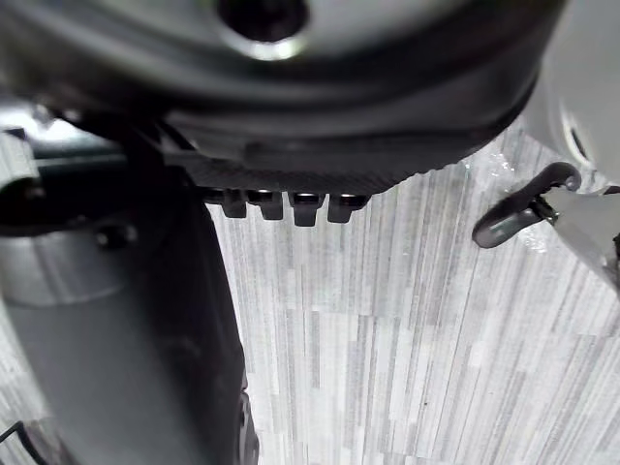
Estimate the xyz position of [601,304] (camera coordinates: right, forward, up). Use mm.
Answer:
(618, 621, -147)

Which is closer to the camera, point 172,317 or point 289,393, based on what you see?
point 172,317

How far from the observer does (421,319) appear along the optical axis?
0.697m

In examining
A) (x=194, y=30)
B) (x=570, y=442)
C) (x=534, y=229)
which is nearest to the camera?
(x=194, y=30)

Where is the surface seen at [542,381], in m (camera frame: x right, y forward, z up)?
(0.565, 0.716, -0.358)

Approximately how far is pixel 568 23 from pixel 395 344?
69.1cm

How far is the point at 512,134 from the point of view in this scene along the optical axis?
1.638 feet

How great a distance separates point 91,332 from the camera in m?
0.051

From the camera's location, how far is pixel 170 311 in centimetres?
6.0

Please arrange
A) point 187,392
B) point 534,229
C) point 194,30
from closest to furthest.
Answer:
point 194,30 → point 187,392 → point 534,229

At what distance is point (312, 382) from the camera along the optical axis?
2.737ft

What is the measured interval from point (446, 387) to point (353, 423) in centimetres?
30.4

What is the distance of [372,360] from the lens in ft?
2.531

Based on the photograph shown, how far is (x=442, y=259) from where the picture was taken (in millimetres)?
629

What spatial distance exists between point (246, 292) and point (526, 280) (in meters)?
0.643

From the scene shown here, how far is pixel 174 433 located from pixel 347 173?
0.071m

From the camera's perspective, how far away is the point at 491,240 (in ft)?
2.060

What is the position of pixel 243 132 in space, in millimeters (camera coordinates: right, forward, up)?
(-13, 52, 19)

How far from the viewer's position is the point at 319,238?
0.657 m

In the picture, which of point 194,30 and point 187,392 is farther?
point 187,392

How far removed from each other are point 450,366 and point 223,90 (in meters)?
0.857

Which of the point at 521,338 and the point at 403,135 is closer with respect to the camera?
the point at 403,135

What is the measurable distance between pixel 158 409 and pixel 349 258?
611 mm
